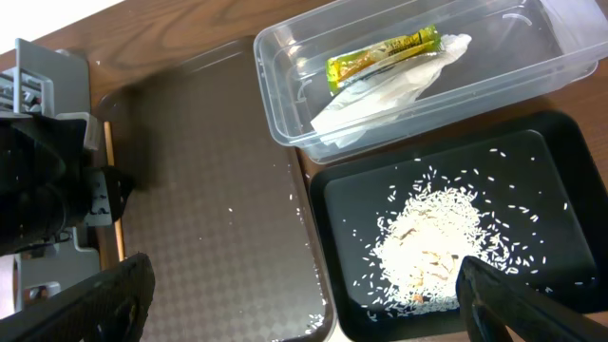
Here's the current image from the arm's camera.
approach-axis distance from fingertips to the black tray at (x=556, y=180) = 8.6in
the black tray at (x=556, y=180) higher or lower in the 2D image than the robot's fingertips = higher
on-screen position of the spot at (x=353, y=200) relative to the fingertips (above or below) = above
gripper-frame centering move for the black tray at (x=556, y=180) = right by 10.5in, then down by 2.8in
